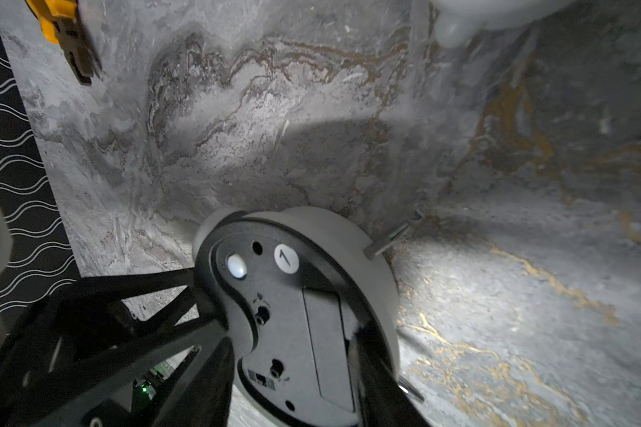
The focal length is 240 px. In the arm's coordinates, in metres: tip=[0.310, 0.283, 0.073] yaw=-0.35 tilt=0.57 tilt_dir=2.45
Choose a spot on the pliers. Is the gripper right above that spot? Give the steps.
Pliers: at (79, 56)
Going straight down, the gripper lands at: (313, 330)
Gap right in the image ≈ -0.272 m
Gap up in the image ≈ 0.142 m
Image right, in the arm's axes = (cos(yaw), sin(yaw)) = (cos(-0.35), sin(-0.35)) = (0.939, -0.343)
Image up, in the arm's axes = (-sin(yaw), cos(yaw)) = (0.343, 0.939)
Move = gap right · image right + gap up · image up = -0.272 · (0.939, -0.343) + 0.142 · (0.343, 0.939) = (-0.207, 0.227) m
Goal = tip + move = (0.310, 0.283) + (-0.207, 0.227) = (0.103, 0.510) m
Length of the move = √((-0.207)² + 0.227²) = 0.307 m
Lined up (within 0.02 m)? 0.307 ≥ 0.02, so no
